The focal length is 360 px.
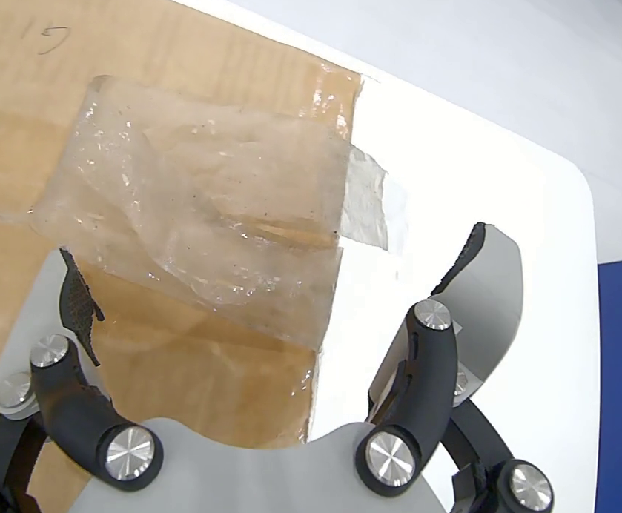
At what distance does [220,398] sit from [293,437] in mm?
70

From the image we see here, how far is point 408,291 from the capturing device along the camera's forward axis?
38.1 centimetres

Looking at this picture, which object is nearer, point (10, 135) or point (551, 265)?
point (10, 135)

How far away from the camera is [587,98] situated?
1748mm

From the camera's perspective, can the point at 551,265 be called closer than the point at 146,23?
No

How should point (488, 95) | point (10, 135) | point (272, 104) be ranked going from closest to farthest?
1. point (10, 135)
2. point (272, 104)
3. point (488, 95)

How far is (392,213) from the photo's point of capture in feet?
1.276

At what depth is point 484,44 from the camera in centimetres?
151.2

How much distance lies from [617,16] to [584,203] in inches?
99.17

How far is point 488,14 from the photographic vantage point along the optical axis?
5.109ft

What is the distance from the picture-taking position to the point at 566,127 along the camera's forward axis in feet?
5.380

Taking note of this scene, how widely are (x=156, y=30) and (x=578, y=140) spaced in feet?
6.390

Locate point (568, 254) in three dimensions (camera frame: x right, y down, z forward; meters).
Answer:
(0.322, 0.000, 0.477)

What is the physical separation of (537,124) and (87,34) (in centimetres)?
177.2

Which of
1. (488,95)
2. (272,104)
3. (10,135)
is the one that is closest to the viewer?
(10,135)

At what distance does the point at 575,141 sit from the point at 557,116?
0.482ft

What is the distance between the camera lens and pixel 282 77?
364mm

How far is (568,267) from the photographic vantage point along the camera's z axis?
473mm

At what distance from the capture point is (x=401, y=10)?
1.355m

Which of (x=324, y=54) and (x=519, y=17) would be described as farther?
(x=519, y=17)

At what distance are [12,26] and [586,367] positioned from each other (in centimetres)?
71.1

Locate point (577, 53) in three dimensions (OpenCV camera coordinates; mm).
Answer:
(1372, -1032, 1786)

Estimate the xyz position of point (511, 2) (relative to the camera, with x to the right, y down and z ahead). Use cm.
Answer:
(97.2, -122.1, 164.3)
